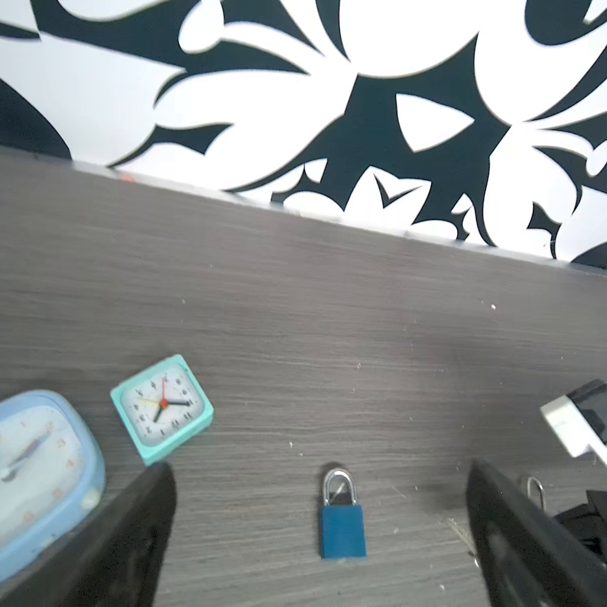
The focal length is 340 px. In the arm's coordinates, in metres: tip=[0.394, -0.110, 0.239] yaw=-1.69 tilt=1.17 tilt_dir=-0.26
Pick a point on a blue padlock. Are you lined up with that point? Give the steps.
Blue padlock: at (343, 521)
Spot straight below the gripper: (223, 552)
Error right in the image ≈ 0.094 m
Error up in the image ≈ 0.019 m
Image right, in the arm's axes = (cos(yaw), sin(yaw)) = (cos(-1.69), sin(-1.69)) = (-0.119, -0.993)
Image up, in the arm's axes = (-sin(yaw), cos(yaw)) = (0.993, -0.119)
Move = error right × image right + error up × image up = 0.094 × (-0.119, -0.993) + 0.019 × (0.993, -0.119) = (0.008, -0.096) m
Goal = tip + move = (0.394, -0.110) + (0.008, -0.096) = (0.402, -0.206) m
Length of the move = √(0.008² + (-0.096)²) = 0.096 m
Lined up (within 0.02 m)? 0.096 ≥ 0.02, so no
